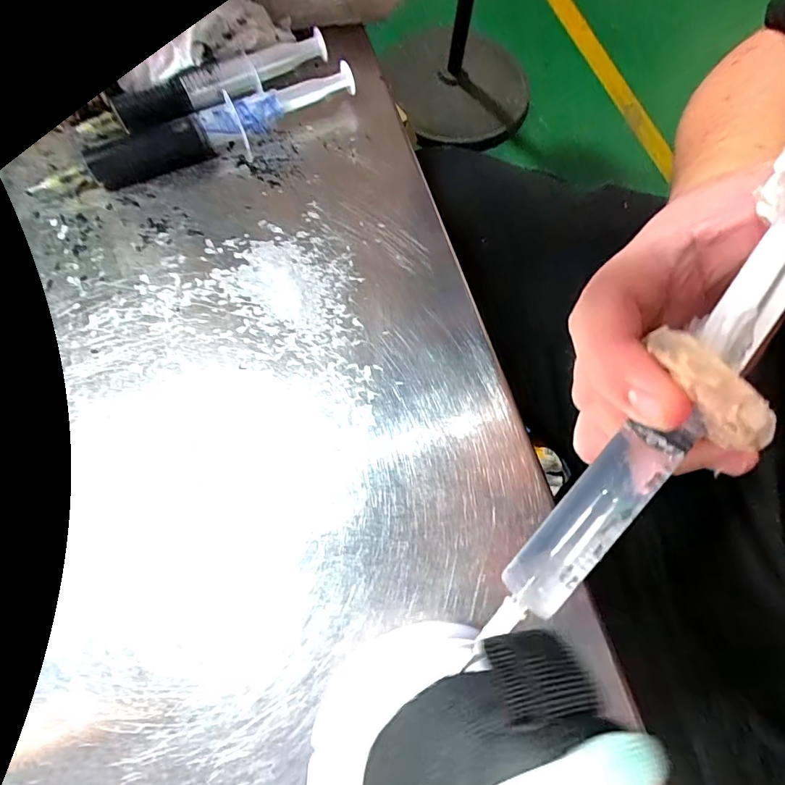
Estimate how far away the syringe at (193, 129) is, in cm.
25.1
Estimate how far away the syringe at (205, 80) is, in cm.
25.7
